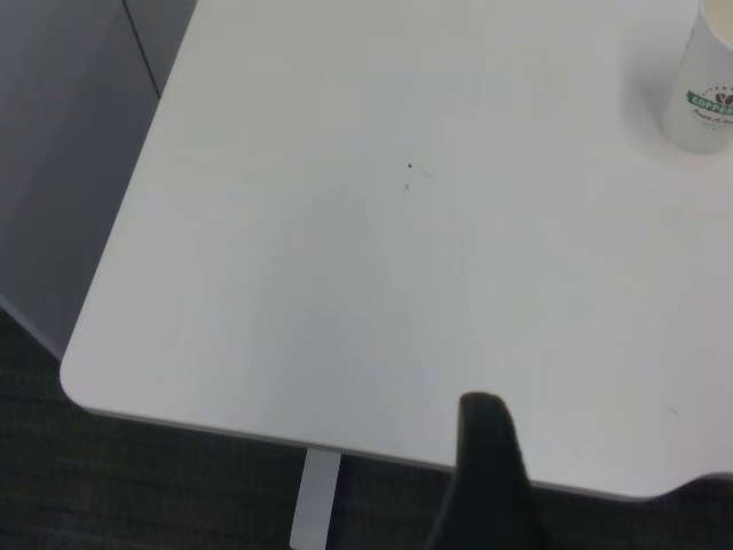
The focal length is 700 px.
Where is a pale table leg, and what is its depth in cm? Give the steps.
Location: (312, 520)
Endpoints: (298, 498), (332, 504)
Span in the image = √((332 − 298)² + (504 − 498)²) = 35 px
True span ≈ 5.8 cm
Depth = focal length × true span / span in the image = 700 × 5.8 / 35 = 116.0 cm
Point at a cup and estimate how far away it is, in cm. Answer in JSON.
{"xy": [699, 115], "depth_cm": 53.9}
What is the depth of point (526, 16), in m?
0.645
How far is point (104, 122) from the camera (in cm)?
98.6
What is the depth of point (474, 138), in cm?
58.4
